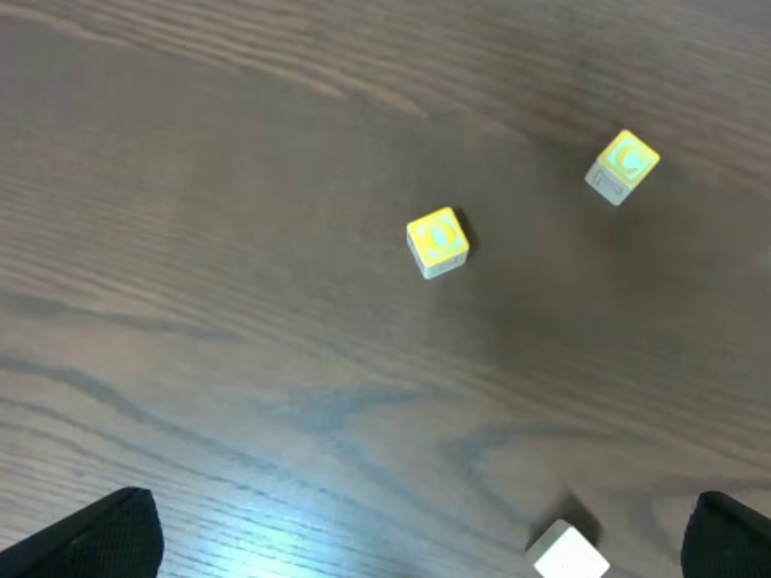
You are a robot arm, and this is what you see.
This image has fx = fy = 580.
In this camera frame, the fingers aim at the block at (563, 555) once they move down.
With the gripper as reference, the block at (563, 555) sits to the right.
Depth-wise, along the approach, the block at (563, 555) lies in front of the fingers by 6.0 inches.
